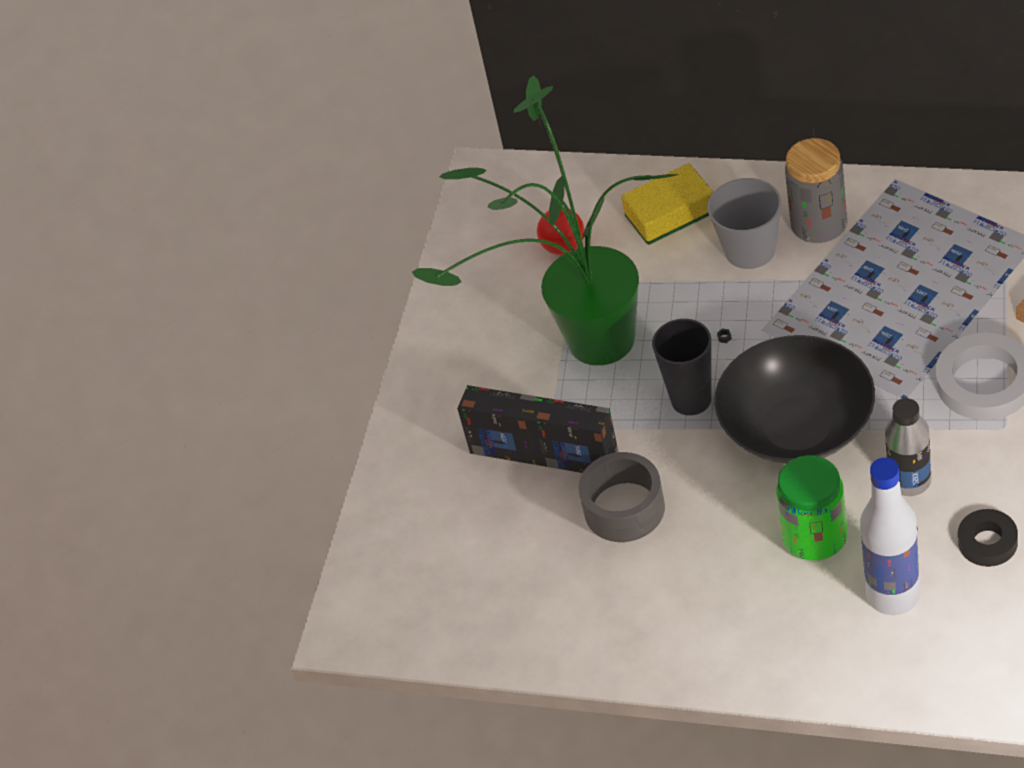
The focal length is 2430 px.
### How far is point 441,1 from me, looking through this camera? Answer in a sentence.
Relative to the camera, point 441,1 sits at a depth of 4.82 m.

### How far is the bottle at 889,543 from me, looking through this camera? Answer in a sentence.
Relative to the camera, the bottle at 889,543 sits at a depth of 2.60 m.

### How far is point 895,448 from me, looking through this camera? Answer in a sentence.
Relative to the camera, point 895,448 sits at a depth of 2.75 m.

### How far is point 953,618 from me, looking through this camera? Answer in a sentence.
Relative to the camera, point 953,618 sits at a depth of 2.69 m.

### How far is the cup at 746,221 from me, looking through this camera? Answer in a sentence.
Relative to the camera, the cup at 746,221 sits at a depth of 3.09 m.

